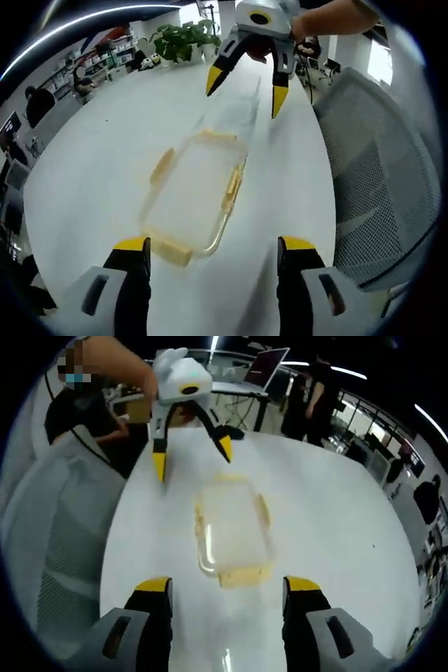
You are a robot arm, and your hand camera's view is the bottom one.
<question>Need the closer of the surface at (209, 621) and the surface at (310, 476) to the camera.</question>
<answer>the surface at (209, 621)</answer>
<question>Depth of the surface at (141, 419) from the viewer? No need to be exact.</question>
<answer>1331mm</answer>
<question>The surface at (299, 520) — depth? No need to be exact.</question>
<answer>257mm</answer>
